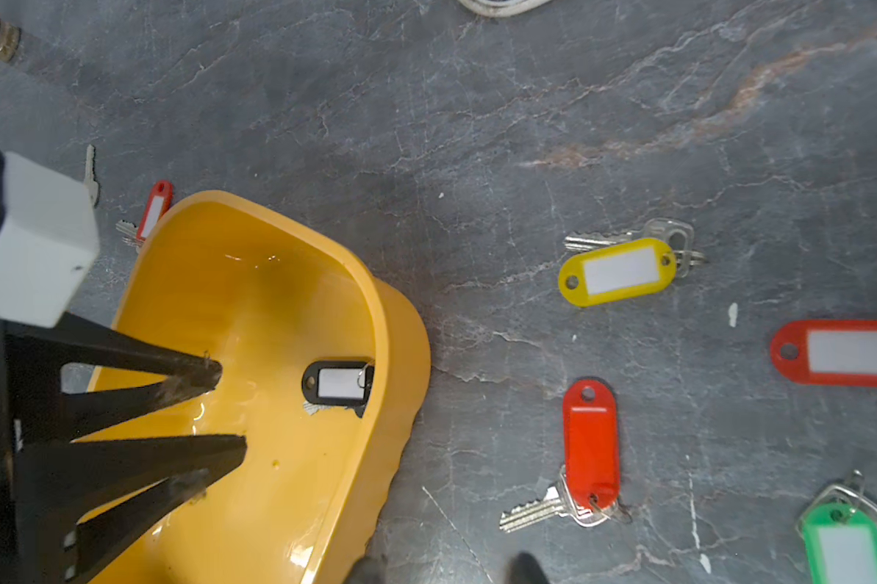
- Where is the red tag at (x=823, y=351) left-right relative to the gripper fingers, and how far? (in cm) Round it.
= right by 14
- What is the forward (approach-axis) distance from the jaw tips to the red tag at (x=823, y=351)? (in cm) Round it. Digits only.
= 9
- How much does the wrist need to advance for the fingertips to be even with the red-tagged key at (x=588, y=406)? (in cm) Round it. Digits only.
= 11
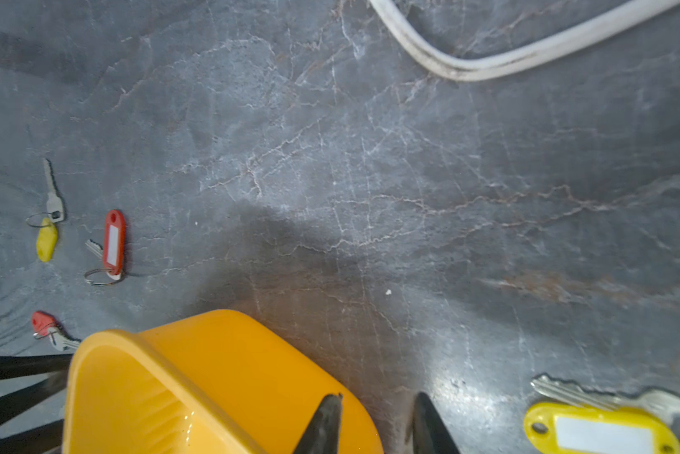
- Where is the red-tagged key at (x=114, y=221) left-right relative to the gripper fingers, and how far? (in cm) Round it.
= left by 21
- What is the forward (approach-axis) distance from the jaw tips to the red-tagged key at (x=114, y=221)? (in cm) Round it. Digits only.
= 14
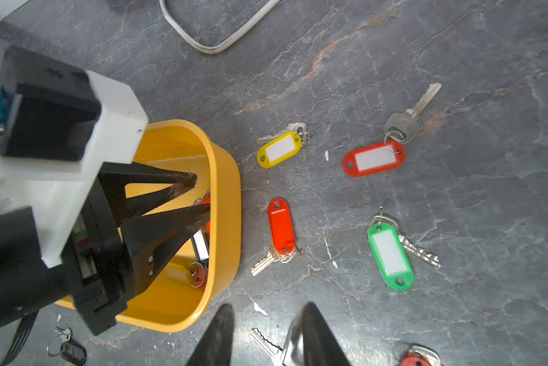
- Where is the black-tagged key at (x=74, y=353) left-right relative to the gripper fingers, and how far? (in cm) Round it.
= left by 27
- What is the forward (approach-axis) distance from the jaw tips to the red-tagged key at (x=383, y=156)? (in cm) Round it. Digits only.
= 12
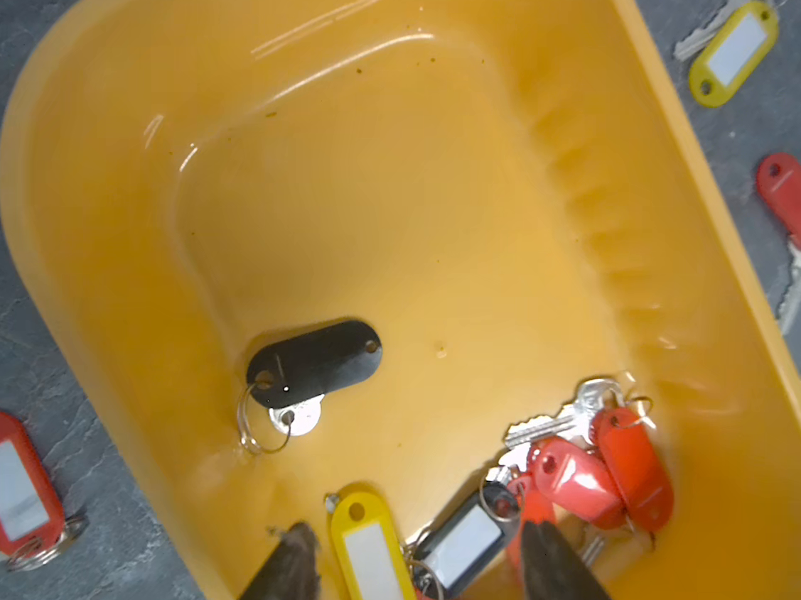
- Where is the white insert at (x=0, y=468) left-right relative to the gripper fingers, and how far? (in cm) Round it.
= left by 14
- What is the forward (approach-axis) distance from the jaw tips to the red-tagged key at (x=787, y=189)? (in cm) Round it. Digits only.
= 14
